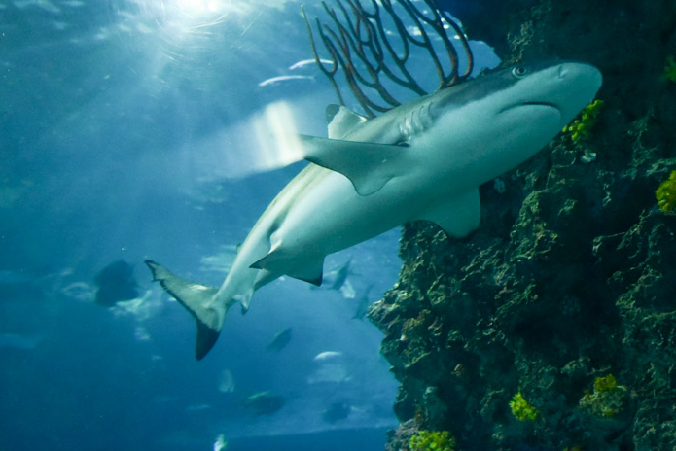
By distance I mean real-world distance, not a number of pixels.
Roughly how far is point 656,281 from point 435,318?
2726 mm

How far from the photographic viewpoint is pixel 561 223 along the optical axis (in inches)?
173

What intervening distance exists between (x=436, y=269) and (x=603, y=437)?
8.17 ft

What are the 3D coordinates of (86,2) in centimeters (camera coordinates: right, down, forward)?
(-758, -675, 1444)

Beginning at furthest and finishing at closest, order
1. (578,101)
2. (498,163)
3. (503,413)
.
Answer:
(503,413), (498,163), (578,101)

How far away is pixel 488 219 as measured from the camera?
543 cm

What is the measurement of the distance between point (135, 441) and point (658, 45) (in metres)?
40.9

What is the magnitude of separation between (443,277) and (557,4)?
3.28 meters

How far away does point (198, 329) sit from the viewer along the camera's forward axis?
230 inches

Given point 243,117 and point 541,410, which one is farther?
point 243,117

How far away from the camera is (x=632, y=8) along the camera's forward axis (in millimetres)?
4603

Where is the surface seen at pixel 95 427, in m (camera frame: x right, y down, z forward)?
(-16.78, 13.89, 35.63)

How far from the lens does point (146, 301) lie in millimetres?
35228

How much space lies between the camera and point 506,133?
3.10 m

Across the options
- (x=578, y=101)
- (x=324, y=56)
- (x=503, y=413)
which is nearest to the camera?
(x=578, y=101)

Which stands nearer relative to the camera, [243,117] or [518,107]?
[518,107]

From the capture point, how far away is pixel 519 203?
5225 mm

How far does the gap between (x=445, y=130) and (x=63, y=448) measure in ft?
132

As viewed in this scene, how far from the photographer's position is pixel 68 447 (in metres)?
35.0

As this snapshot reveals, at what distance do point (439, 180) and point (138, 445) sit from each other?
40.3 m

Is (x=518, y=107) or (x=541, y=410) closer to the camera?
(x=518, y=107)

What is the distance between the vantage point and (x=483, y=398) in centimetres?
536

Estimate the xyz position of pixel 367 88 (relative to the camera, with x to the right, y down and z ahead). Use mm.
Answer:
(979, -4536, 15779)
